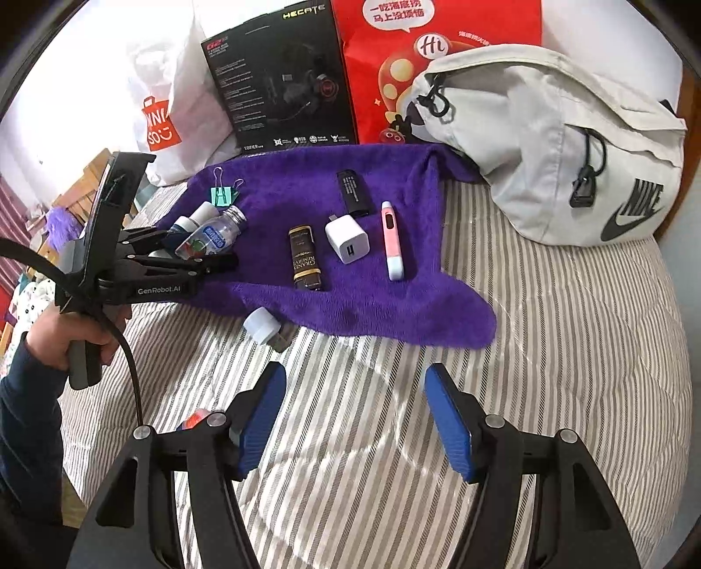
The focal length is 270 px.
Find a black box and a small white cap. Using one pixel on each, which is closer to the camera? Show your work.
Black box: at (281, 75), depth ≈ 26.0 cm
Small white cap: at (261, 324), depth ≈ 19.0 cm
Depths: 19.0 < 26.0
Closer to the camera: small white cap
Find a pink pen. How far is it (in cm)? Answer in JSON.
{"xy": [395, 265], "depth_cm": 20.1}
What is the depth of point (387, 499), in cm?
13.3
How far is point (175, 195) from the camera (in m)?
0.384
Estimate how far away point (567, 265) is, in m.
0.198
